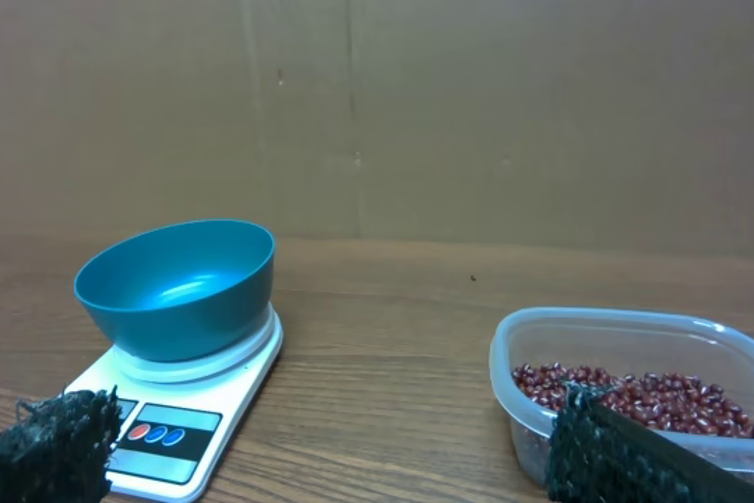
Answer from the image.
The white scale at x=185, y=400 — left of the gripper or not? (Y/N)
Y

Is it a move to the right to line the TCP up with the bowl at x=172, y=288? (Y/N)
N

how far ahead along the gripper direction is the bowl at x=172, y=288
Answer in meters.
0.33 meters

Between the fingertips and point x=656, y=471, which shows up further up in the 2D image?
the fingertips

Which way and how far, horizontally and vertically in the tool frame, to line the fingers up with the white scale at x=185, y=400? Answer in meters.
0.12 meters to the left; 0.18 meters down

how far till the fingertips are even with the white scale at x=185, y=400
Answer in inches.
8 inches

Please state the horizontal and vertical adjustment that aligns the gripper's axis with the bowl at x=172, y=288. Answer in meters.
0.17 meters to the left; 0.15 meters down

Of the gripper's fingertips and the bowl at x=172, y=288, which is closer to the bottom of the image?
the gripper's fingertips

